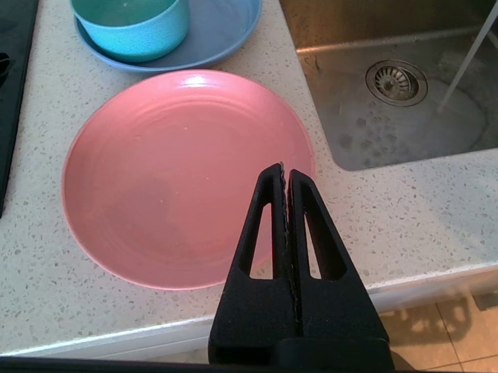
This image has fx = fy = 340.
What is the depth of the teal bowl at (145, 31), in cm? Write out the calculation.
Actual size ~ 10.0 cm
Endpoints: (85, 31), (188, 31)
Size in the image = 188 - 85 = 103 px
Distance = focal length * actual size / size in the image = 340 * 10.0 / 103 = 33.0 cm
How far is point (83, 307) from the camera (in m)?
0.254
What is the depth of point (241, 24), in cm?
38.1
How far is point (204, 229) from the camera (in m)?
0.280
